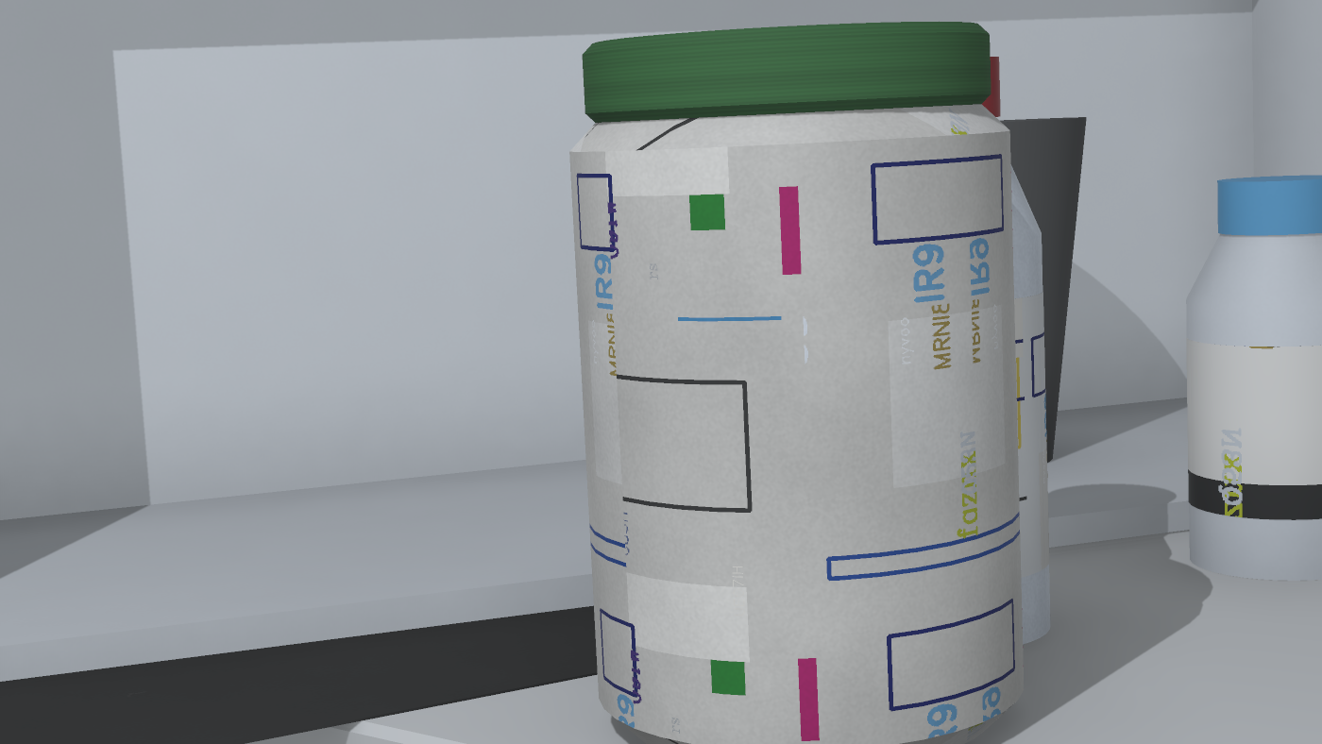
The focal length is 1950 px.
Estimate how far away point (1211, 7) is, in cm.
69.9
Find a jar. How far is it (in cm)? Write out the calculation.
Pixel: (800, 384)
Edges: (583, 391), (1015, 380)
Size in the image = sqrt((1015 - 583)^2 + (391 - 380)^2) = 432 px
Real size ≈ 8.0 cm
Distance = focal length * real size / size in the image = 1950 * 8.0 / 432 = 36.1 cm
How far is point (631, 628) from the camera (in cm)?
36.1
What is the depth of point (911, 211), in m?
0.337
